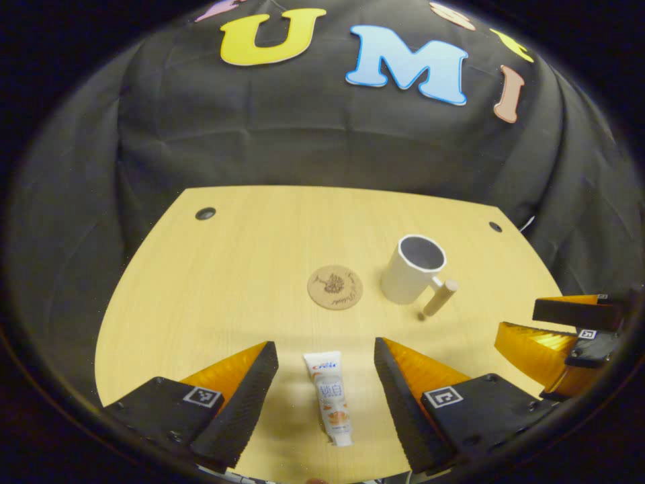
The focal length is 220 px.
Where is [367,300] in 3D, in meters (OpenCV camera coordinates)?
(0.073, 0.107, 0.329)

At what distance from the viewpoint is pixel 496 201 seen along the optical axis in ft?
2.341

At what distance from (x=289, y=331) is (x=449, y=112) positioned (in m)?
0.794

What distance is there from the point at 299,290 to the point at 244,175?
0.567 metres

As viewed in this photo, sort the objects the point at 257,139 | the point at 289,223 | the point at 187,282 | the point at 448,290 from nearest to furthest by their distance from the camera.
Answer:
1. the point at 448,290
2. the point at 187,282
3. the point at 289,223
4. the point at 257,139

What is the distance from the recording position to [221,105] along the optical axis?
0.495m

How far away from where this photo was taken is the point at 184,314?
0.275m

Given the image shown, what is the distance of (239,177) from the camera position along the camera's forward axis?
0.704 metres

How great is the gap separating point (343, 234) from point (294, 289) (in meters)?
0.172

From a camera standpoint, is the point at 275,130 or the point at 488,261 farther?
the point at 275,130

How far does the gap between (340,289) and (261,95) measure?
65.4 cm

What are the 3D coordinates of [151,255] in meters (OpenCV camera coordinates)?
(-0.371, 0.030, 0.358)

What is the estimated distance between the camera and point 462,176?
660 mm

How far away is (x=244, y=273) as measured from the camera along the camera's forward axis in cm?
35.1

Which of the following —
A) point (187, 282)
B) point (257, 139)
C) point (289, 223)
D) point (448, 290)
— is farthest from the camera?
point (257, 139)

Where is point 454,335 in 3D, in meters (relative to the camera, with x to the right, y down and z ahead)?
(0.220, 0.176, 0.277)

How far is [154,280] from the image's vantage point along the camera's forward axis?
1.025 ft

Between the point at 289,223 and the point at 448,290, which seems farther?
the point at 289,223

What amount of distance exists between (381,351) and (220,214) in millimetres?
474

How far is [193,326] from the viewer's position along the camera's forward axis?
0.263 m

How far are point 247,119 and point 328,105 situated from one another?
257mm

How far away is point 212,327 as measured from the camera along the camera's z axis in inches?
10.57

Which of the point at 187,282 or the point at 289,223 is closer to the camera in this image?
the point at 187,282
